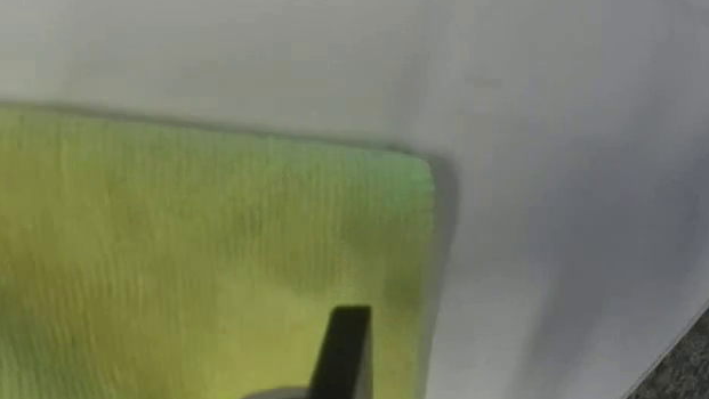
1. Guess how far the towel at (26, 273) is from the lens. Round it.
The camera is 18 cm from the towel at (26, 273).
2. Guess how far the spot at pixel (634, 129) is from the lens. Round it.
The camera is 19 cm from the spot at pixel (634, 129).
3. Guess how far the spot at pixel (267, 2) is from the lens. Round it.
The camera is 17 cm from the spot at pixel (267, 2).
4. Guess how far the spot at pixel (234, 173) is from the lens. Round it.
The camera is 18 cm from the spot at pixel (234, 173).
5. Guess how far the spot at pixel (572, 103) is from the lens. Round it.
The camera is 19 cm from the spot at pixel (572, 103).
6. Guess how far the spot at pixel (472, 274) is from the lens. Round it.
The camera is 20 cm from the spot at pixel (472, 274).
